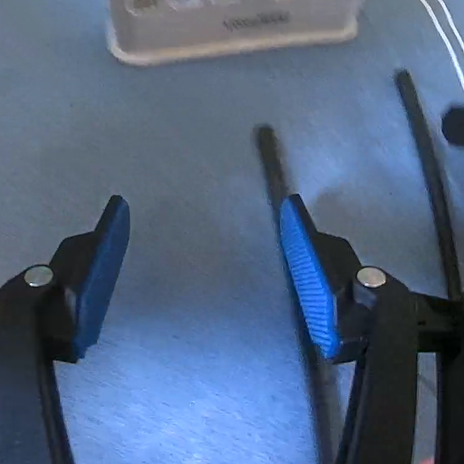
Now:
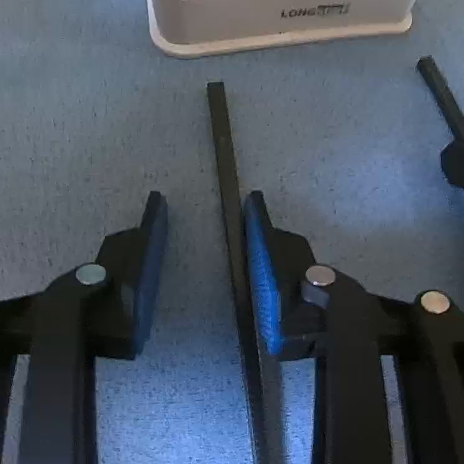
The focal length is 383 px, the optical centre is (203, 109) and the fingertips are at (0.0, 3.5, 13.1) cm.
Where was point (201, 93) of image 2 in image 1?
[156, 98]
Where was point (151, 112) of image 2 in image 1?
[112, 117]
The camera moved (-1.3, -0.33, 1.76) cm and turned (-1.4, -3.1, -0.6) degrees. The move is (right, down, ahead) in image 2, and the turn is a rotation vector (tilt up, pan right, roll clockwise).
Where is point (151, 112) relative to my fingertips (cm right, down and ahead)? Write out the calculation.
Same point in image 1: (112, 117)
Lens distortion: too large to triangulate
Estimated depth ≈ 15.1 cm
Right of the camera = (x − centre x) × depth / focal length = (151 − 203) × 15.1 / 383 = -2.1 cm
Down from the camera = (y − centre y) × depth / focal length = (112 − 109) × 15.1 / 383 = 0.1 cm
Offset = (right, down, depth) − fingertips = (-2.1, 0.1, 15.1) − (0.0, 3.5, 13.1) = (-2.1, -3.4, 2.0) cm
Between the fingers? no
